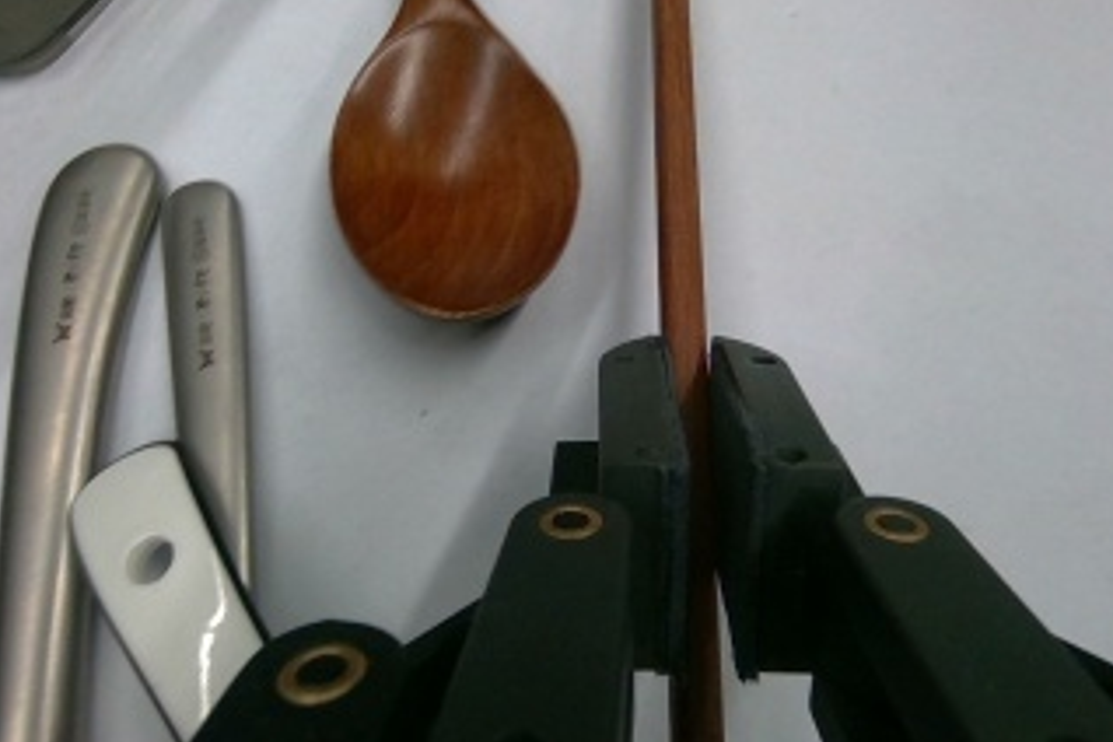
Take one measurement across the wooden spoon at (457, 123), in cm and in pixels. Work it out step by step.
Physical size ≈ 4.3 cm
Opposite edges: (338, 202), (534, 73)
Size in the image = sqrt((534 - 338)^2 + (202 - 73)^2) = 235 px
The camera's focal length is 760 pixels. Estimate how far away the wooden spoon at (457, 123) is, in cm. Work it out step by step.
Distance from the camera = focal length * physical size / size in the image = 760 * 4.3 / 235 = 13.9 cm
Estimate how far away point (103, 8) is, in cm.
15.4
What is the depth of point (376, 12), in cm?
15.8
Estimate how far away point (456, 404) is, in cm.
12.6
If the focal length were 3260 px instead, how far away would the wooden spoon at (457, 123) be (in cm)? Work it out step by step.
Distance from the camera = focal length * physical size / size in the image = 3260 * 4.3 / 235 = 59.7 cm
